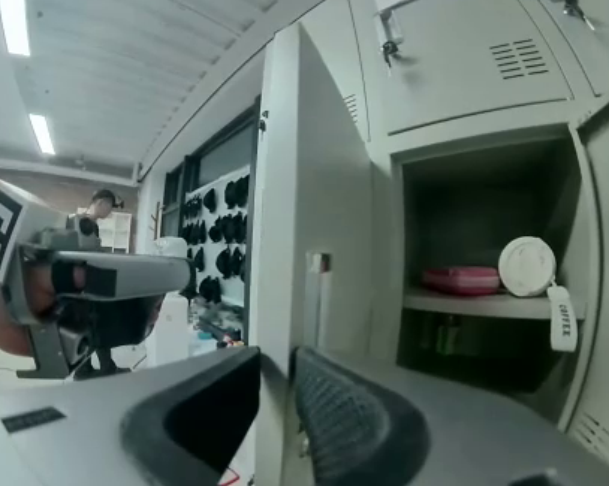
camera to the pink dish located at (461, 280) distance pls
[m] Around 0.32 m
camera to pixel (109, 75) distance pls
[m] Around 1.37 m
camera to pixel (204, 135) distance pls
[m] Around 2.29 m
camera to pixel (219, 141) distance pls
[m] Around 2.34 m
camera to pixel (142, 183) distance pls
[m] Around 3.61 m
